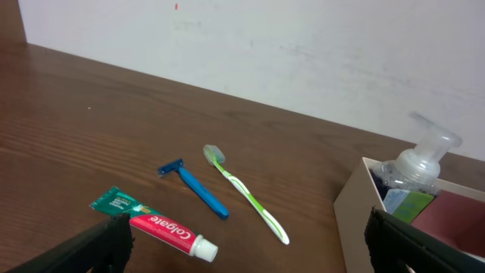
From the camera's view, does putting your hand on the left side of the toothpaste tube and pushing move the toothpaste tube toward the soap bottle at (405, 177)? yes
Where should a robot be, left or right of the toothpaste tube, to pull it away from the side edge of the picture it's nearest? right
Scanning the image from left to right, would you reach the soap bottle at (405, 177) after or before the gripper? after
